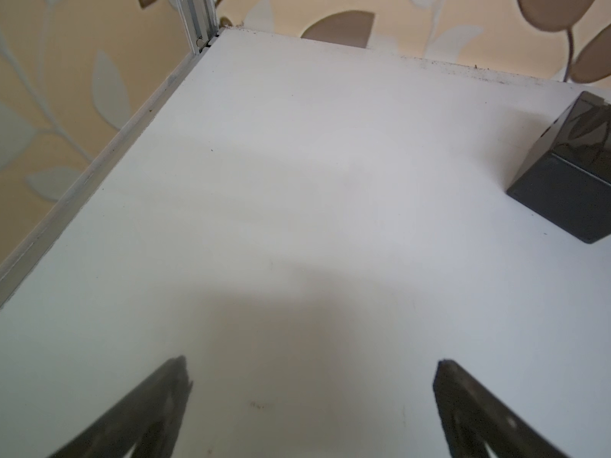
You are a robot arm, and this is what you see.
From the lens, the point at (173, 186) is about 21 centimeters away.
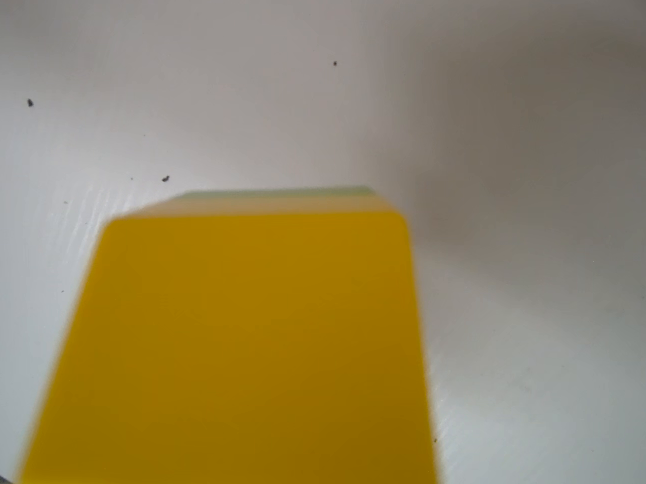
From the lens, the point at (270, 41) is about 13 centimeters away.
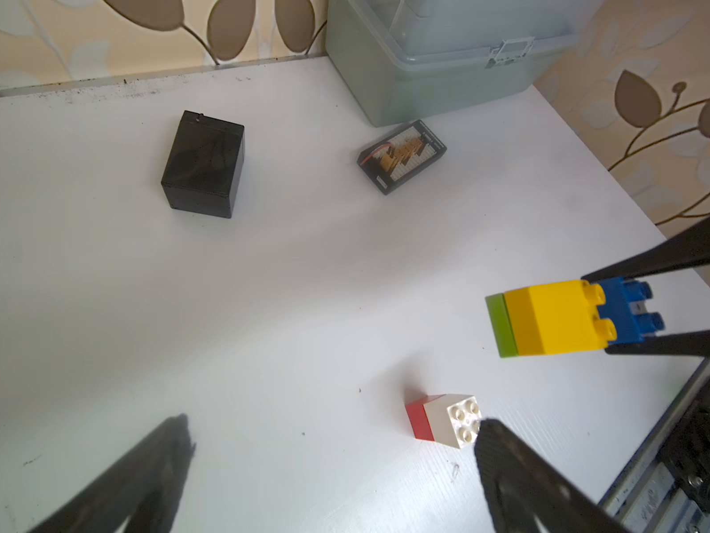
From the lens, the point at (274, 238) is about 35 centimeters away.
